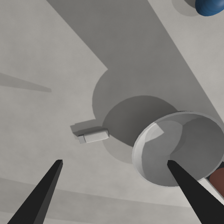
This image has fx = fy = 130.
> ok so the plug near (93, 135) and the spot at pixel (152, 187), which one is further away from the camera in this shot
spot at pixel (152, 187)
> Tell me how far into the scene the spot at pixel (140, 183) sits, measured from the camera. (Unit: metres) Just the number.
0.257
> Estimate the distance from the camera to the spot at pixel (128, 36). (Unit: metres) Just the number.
0.167
